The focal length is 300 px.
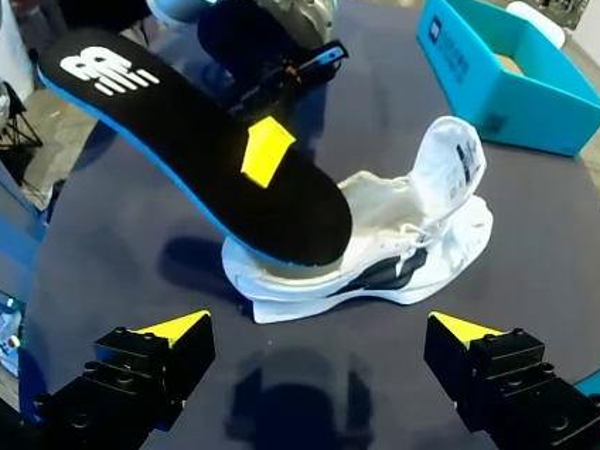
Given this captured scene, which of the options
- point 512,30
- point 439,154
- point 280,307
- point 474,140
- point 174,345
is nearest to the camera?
point 174,345

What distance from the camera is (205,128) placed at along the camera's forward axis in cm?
15.7

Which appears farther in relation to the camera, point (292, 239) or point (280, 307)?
point (280, 307)

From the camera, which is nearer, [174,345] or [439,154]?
[174,345]

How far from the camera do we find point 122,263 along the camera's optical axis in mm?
314

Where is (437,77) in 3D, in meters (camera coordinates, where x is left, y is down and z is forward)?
(-0.266, -0.288, 0.484)

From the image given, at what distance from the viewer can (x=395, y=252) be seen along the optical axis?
22.9 cm

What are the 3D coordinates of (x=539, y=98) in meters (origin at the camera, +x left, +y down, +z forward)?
(-0.357, -0.187, 0.308)

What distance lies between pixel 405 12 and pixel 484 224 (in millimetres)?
728

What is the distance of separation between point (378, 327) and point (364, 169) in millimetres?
202

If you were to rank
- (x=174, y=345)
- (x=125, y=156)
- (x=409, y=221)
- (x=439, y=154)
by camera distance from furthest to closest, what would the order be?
1. (x=125, y=156)
2. (x=409, y=221)
3. (x=439, y=154)
4. (x=174, y=345)

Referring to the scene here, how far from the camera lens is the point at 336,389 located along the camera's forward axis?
256mm

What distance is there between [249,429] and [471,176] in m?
0.294

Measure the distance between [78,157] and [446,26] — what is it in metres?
0.702

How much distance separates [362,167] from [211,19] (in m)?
0.262

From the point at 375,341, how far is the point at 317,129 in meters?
0.292

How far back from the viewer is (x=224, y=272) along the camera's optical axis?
31.3 centimetres

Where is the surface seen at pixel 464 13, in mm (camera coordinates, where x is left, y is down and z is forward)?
(-380, -496, 488)

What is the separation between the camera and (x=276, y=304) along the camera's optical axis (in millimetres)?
269

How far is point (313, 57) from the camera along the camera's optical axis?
0.651ft

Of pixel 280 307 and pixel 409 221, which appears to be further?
pixel 280 307

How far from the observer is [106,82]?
0.378 ft

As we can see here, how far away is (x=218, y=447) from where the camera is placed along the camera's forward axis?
0.225m
